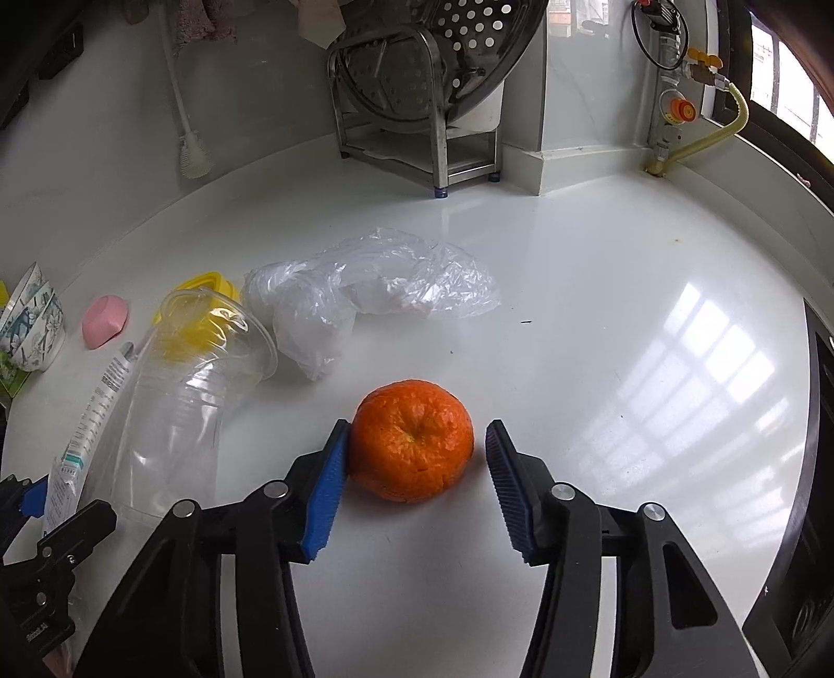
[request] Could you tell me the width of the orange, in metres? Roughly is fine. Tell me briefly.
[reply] 0.04 m or so.
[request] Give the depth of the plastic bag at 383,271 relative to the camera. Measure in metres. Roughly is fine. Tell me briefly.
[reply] Around 0.12 m.
